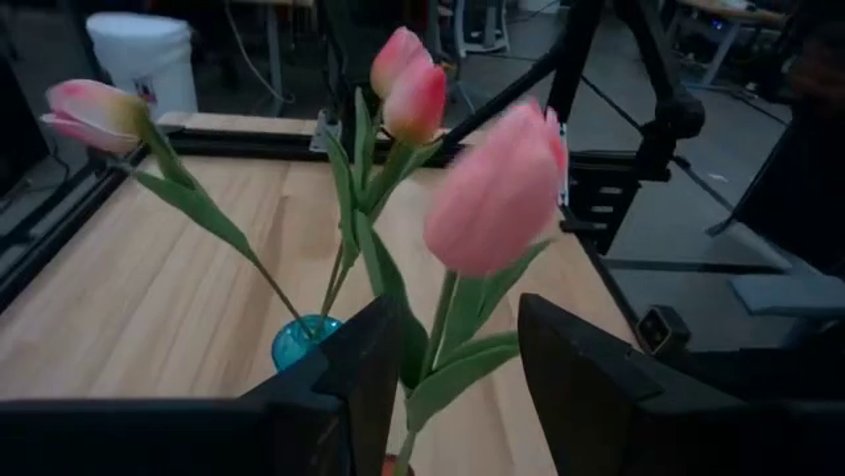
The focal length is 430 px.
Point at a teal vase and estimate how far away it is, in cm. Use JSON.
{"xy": [292, 343], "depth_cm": 37.1}
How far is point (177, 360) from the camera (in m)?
0.438
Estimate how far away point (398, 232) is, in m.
0.652
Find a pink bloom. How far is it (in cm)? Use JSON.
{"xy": [403, 52], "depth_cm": 25.2}
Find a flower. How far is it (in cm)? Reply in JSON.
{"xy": [491, 213], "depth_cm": 11.0}
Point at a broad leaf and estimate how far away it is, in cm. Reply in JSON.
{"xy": [446, 382], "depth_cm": 17.8}
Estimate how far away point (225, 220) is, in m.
0.293
